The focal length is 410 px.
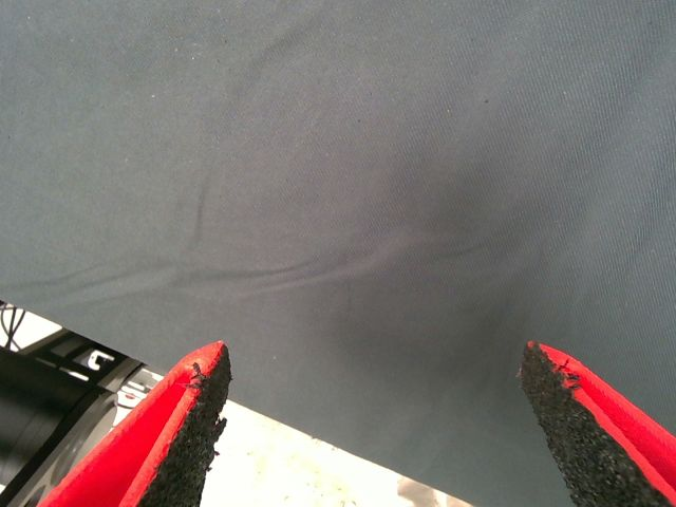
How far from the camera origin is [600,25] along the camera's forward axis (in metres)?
0.14

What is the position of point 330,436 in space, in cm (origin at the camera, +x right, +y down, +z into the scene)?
(-0.6, 9.5, 22.0)

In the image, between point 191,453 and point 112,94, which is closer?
point 191,453

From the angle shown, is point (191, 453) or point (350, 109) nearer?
point (191, 453)

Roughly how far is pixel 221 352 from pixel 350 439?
0.15 metres

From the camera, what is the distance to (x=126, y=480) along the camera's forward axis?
0.06 metres

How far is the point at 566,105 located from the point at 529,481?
0.19 metres

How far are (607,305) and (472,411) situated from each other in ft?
0.27

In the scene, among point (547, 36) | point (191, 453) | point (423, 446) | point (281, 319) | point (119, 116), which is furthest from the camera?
point (423, 446)

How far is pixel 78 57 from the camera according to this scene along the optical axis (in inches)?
6.26

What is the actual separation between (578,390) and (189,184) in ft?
0.52

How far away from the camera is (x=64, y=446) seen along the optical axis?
411 millimetres

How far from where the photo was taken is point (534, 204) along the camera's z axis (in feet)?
0.54

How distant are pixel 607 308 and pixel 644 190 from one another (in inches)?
2.09

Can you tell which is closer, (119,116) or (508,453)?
(119,116)

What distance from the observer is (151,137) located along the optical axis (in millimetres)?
169

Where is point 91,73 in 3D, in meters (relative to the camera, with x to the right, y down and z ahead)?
(-0.100, -0.075, 0.161)

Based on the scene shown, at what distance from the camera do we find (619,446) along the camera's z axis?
0.07m

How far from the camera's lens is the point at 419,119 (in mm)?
158

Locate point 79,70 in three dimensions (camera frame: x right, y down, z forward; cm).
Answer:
(-10.4, -7.6, 16.1)

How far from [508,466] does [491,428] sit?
0.03 metres

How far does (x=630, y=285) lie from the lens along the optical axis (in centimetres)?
17.5

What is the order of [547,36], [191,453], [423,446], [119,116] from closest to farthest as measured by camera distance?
[191,453] → [547,36] → [119,116] → [423,446]
